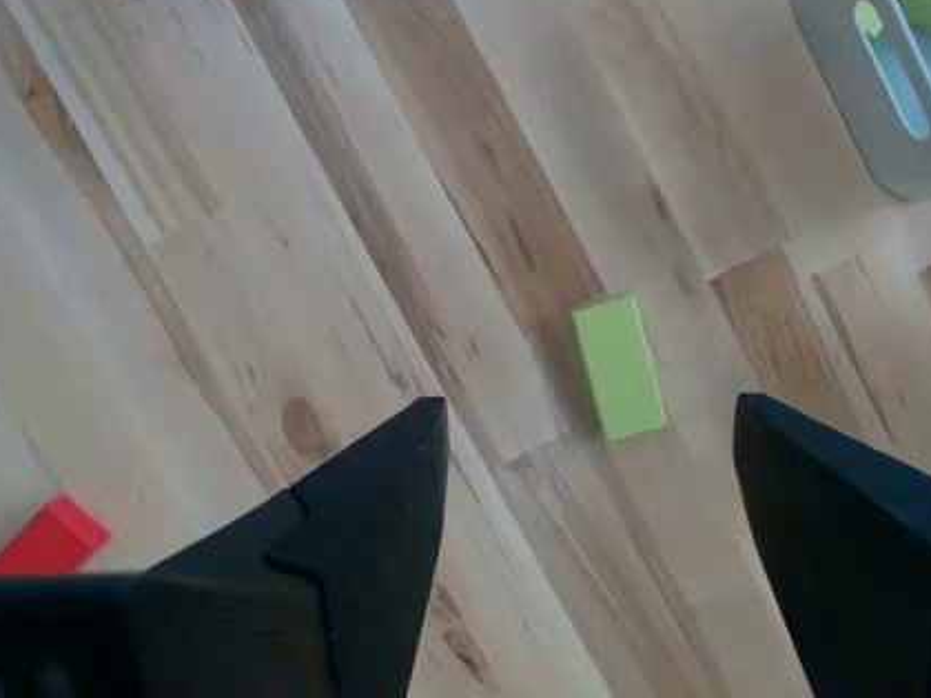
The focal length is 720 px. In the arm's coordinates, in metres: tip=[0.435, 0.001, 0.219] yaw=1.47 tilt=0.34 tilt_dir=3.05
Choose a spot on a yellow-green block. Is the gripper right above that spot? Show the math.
Yellow-green block: at (619, 368)
Spot straight below the gripper: (556, 330)
Gap right in the image ≈ 0.028 m
Gap up in the image ≈ -0.016 m
Image right, in the arm's axes = (cos(yaw), sin(yaw)) = (cos(1.47), sin(1.47)) = (0.101, 0.995)
Image up, in the arm's axes = (-sin(yaw), cos(yaw)) = (-0.995, 0.101)
Move = gap right × image right + gap up × image up = 0.028 × (0.101, 0.995) + (-0.016) × (-0.995, 0.101) = (0.019, 0.026) m
New position = tip + move = (0.435, 0.001) + (0.019, 0.026) = (0.454, 0.027) m
Distance to move = √(0.019² + 0.026²) = 0.032 m
Lined up (within 0.02 m)? 0.032 ≥ 0.02, so no
